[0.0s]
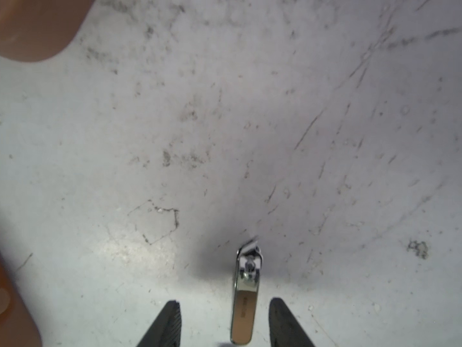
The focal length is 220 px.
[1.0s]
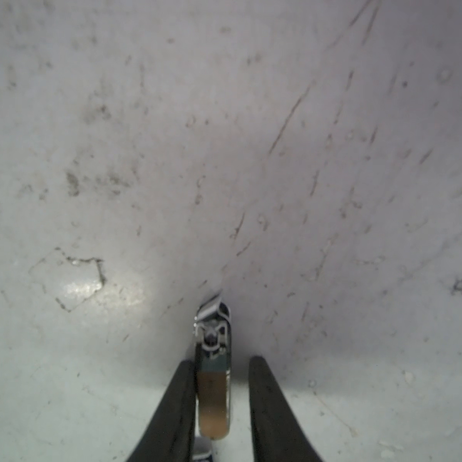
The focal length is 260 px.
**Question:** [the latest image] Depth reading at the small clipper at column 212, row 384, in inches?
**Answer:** 3.5

